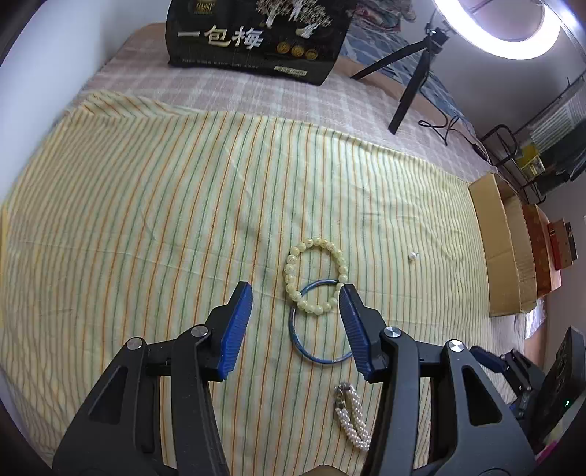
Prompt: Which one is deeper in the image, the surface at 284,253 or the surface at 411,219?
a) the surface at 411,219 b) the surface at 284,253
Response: a

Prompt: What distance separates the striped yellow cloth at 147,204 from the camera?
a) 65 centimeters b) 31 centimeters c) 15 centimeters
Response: c

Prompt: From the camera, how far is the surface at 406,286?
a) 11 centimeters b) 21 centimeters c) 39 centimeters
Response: b

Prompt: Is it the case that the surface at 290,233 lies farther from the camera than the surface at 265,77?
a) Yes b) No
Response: b

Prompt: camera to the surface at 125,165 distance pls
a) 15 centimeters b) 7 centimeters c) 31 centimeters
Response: a

